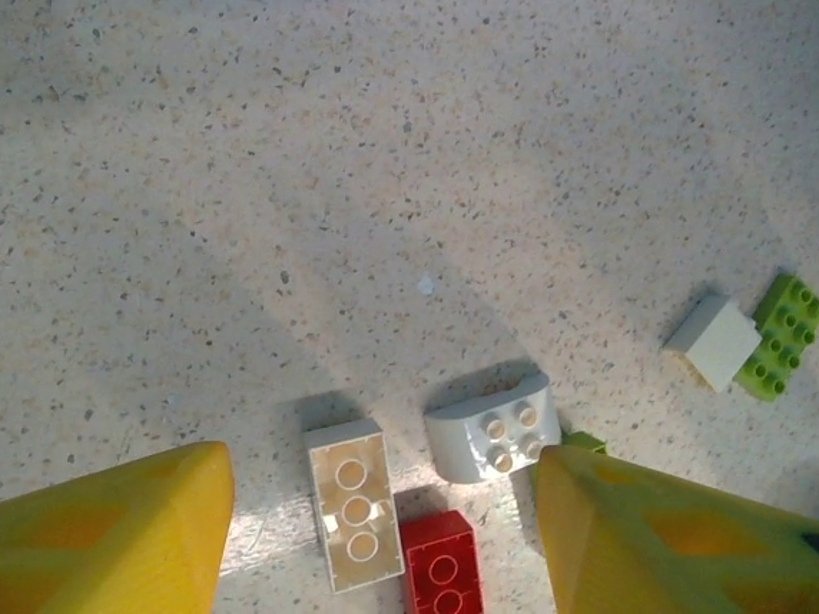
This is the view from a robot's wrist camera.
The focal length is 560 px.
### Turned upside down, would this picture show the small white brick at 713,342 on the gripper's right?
No.

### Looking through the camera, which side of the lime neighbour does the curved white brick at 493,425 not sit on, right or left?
Right.

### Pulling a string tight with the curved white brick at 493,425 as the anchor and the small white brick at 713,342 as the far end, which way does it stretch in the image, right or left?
Right.

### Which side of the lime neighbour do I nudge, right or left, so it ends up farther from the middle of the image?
Left.

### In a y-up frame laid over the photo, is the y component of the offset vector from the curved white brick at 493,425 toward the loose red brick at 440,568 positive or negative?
Negative.

